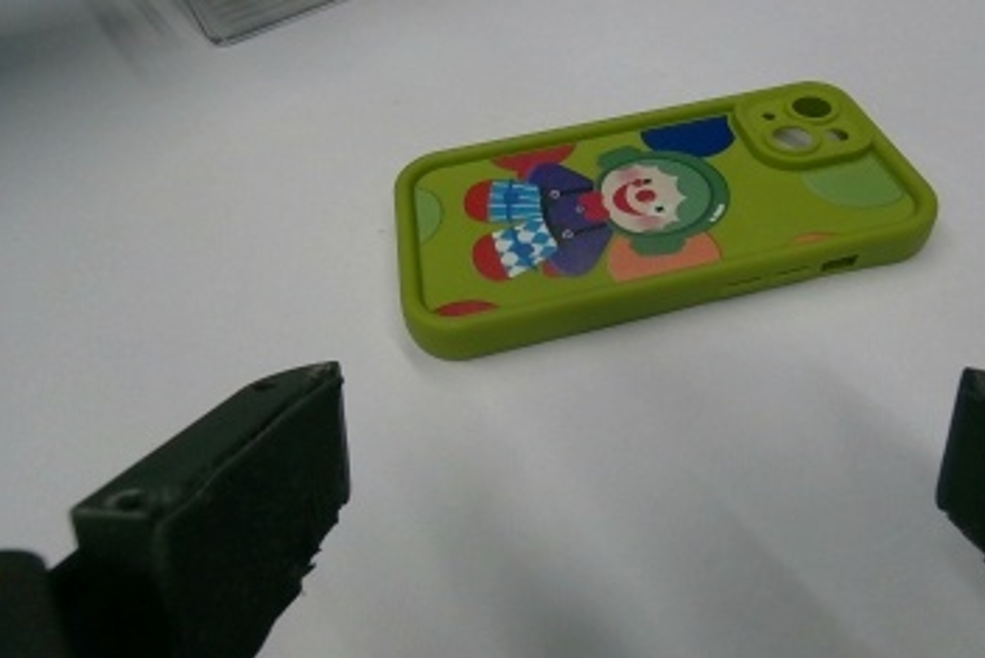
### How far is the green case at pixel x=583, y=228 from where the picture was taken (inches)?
Approximately 6.8 in.

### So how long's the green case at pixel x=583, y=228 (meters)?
Approximately 0.149 m.

